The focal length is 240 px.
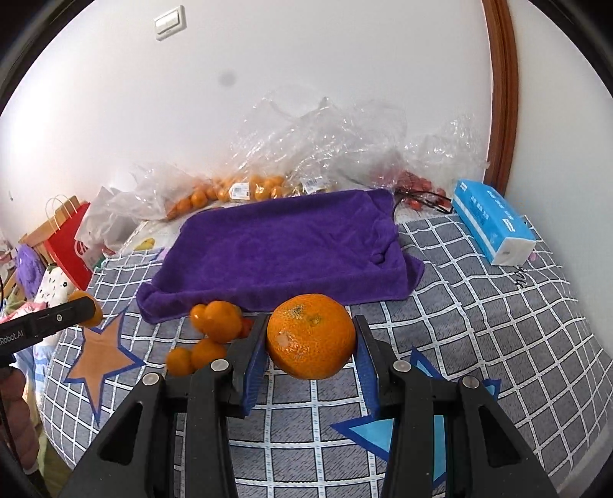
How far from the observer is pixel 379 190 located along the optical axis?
1.338ft

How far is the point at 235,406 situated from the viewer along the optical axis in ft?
0.204

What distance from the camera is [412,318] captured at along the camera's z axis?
0.240 metres

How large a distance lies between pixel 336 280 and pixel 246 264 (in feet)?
0.481

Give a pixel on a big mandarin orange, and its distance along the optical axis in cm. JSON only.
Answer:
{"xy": [311, 336], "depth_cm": 9.2}

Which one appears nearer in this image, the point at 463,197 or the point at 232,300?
the point at 232,300

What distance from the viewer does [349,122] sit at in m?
0.294

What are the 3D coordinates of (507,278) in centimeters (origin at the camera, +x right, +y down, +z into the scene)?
(27.4, 2.4, 24.5)

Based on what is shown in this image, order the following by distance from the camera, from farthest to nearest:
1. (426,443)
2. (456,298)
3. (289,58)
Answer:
(289,58)
(456,298)
(426,443)

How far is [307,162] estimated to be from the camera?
1.392 feet

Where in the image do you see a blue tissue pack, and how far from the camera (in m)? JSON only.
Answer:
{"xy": [494, 224], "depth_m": 0.252}

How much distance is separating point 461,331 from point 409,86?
501 mm

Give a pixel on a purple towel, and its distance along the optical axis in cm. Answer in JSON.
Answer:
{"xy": [284, 245], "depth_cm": 35.5}

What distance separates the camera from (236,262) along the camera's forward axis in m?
0.338

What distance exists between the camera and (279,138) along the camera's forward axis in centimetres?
44.5

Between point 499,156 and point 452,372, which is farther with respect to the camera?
point 499,156

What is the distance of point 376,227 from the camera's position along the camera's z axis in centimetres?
32.0

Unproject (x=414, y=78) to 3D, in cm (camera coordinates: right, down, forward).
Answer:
(23.0, -40.6, 37.0)

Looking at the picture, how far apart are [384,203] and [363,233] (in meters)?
0.103

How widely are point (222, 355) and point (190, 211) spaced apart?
408 mm
